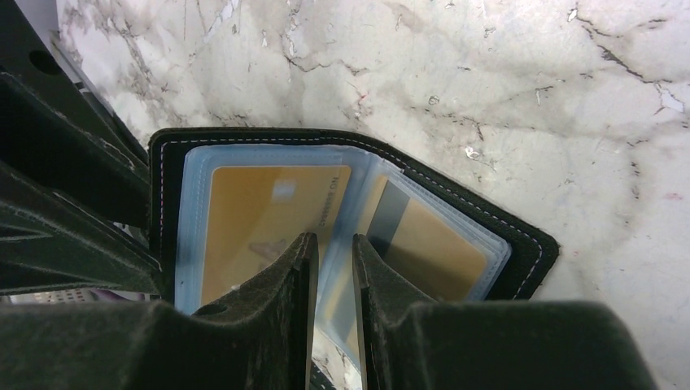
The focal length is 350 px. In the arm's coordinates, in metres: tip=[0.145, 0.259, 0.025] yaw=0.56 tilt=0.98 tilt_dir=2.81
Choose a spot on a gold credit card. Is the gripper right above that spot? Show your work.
Gold credit card: at (274, 202)
Spot straight below the gripper: (342, 239)
Offset right in the picture ≈ -0.007 m
Offset up in the picture ≈ 0.020 m
Picture right, in the arm's axes = (cos(yaw), sin(yaw)) = (cos(0.56), sin(0.56)) = (0.847, 0.531)
Picture up, in the arm's axes = (-sin(yaw), cos(yaw)) = (-0.531, 0.847)
Move = offset right × picture right + offset up × picture up = -0.007 × (0.847, 0.531) + 0.020 × (-0.531, 0.847) = (-0.017, 0.013) m
Goal = tip + move = (0.145, 0.259) + (-0.017, 0.013) = (0.128, 0.272) m
Distance to move = √((-0.017)² + 0.013²) = 0.021 m
Lined up (within 0.02 m)? 0.021 ≥ 0.02, so no
